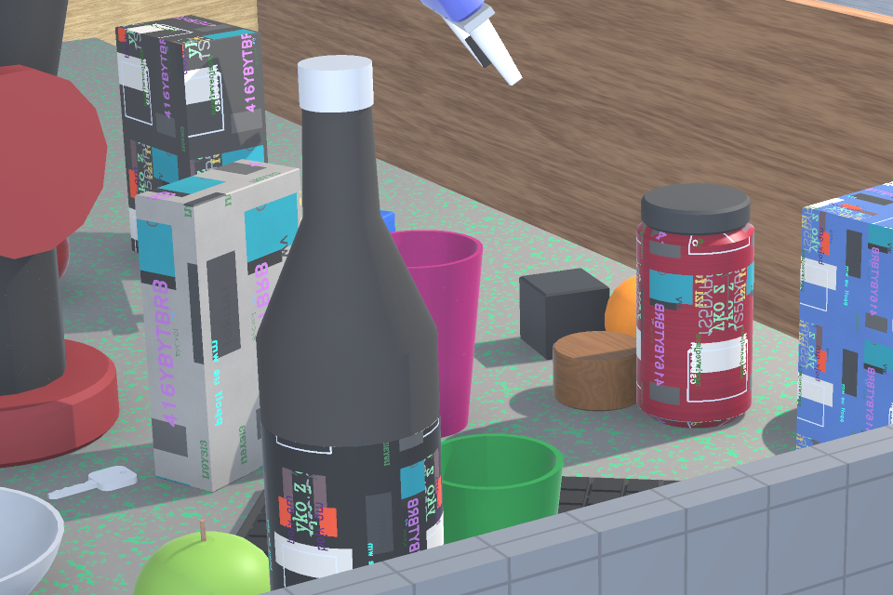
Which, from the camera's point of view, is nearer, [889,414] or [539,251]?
[889,414]

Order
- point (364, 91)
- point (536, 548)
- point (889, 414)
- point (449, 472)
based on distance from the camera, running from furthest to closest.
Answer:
point (449, 472), point (889, 414), point (364, 91), point (536, 548)

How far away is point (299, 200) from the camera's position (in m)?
1.24

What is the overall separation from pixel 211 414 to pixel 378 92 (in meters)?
1.19

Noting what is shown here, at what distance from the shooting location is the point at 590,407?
131.9 centimetres

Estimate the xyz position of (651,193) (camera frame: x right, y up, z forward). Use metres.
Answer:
(0.122, 0.062, 1.283)

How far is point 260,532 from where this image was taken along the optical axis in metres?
1.12

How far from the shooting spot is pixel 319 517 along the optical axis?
2.922 feet

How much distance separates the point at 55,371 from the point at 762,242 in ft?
2.35

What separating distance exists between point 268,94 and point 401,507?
1.76 m

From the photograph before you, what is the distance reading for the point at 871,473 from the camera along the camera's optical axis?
0.77 metres

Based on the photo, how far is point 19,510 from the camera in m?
1.12

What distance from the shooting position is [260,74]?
1591mm

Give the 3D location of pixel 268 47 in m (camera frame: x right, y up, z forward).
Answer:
(-0.213, 0.299, 2.586)

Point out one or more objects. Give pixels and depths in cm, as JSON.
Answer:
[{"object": "box", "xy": [211, 312], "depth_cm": 119.0}, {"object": "cylinder", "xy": [595, 371], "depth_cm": 131.1}]

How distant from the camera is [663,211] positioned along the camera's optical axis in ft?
4.11

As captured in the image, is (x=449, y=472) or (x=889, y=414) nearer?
(x=889, y=414)

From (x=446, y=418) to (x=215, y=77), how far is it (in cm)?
40.3
